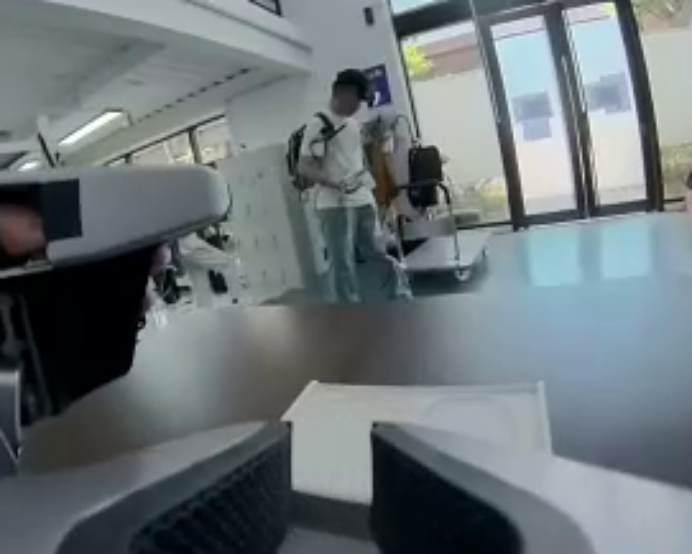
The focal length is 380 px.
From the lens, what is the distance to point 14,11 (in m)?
1.345

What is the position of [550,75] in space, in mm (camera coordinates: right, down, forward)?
(2316, -2187, 3661)

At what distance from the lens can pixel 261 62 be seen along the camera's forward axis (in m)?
3.449

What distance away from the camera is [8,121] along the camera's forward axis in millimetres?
3168

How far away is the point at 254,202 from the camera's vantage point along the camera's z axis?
4.611 metres

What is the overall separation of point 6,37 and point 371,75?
11.620ft

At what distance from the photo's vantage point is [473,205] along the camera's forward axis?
14.809 ft

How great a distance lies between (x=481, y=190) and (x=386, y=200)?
4.335 ft

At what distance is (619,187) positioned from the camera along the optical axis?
383.1 centimetres

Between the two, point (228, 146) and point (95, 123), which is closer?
point (95, 123)

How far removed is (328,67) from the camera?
13.433ft

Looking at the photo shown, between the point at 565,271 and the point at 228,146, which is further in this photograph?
the point at 228,146

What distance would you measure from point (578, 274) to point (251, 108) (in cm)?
414.9

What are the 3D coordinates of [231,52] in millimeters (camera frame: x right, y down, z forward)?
(-1024, -2001, 2984)

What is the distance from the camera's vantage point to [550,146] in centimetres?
394.8

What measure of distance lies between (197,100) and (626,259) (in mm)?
5253

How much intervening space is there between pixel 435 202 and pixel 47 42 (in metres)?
3.956

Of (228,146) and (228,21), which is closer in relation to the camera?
(228,21)

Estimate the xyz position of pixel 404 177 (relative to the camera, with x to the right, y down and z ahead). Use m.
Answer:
(0.650, -1.078, 4.070)

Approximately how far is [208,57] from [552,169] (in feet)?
13.370

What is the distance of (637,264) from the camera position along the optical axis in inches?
101.95
